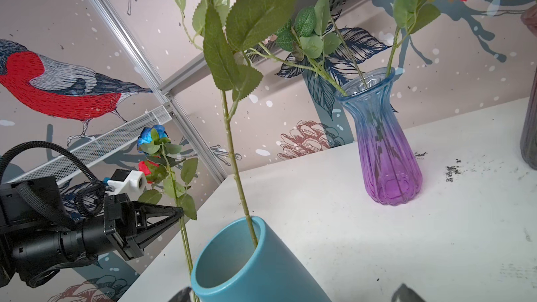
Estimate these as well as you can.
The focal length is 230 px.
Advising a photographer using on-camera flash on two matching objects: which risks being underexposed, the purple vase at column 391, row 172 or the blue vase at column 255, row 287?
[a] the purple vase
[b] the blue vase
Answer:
a
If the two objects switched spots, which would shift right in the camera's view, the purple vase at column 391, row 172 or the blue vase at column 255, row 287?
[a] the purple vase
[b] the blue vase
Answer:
b
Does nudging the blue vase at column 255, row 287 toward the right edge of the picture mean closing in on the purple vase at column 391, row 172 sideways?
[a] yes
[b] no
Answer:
a
